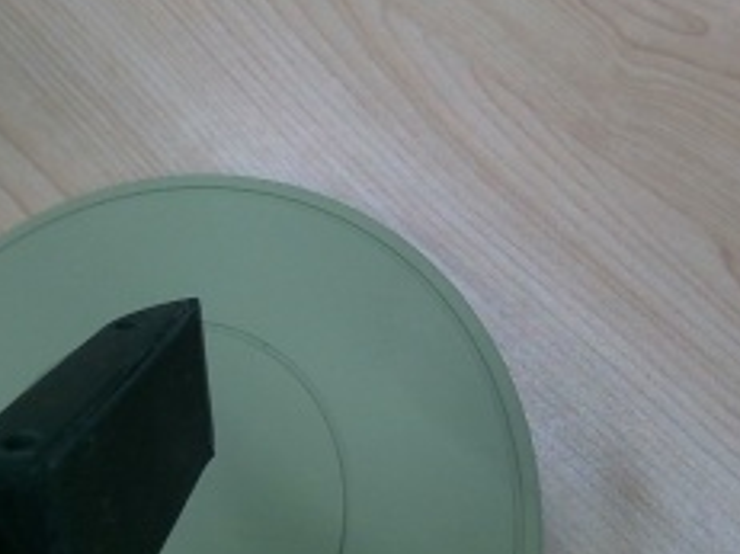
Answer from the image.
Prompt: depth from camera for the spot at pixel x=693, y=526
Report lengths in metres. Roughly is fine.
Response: Depth: 0.14 m.

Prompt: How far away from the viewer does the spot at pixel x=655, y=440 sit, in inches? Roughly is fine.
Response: 6 in, roughly.

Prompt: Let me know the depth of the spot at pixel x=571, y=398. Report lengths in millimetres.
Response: Its depth is about 158 mm.

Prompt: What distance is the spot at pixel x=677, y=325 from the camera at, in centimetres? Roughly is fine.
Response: It's 16 cm away.

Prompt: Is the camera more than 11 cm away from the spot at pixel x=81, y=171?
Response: yes

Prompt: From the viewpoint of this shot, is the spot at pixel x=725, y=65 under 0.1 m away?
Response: no

